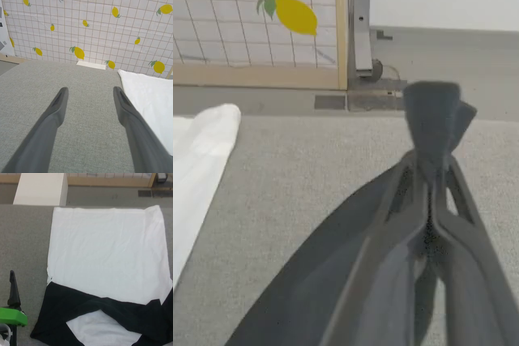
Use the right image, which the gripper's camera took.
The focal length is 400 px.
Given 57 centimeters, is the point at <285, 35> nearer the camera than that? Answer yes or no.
No.
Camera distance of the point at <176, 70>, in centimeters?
I'd estimate 97.0 centimeters.
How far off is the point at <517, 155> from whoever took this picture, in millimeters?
397 millimeters or so.
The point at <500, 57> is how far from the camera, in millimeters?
1074 millimeters, roughly.
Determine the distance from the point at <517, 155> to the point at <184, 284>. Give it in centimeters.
It's about 31.7 centimeters.
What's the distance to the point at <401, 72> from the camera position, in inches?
Its depth is about 40.8 inches.
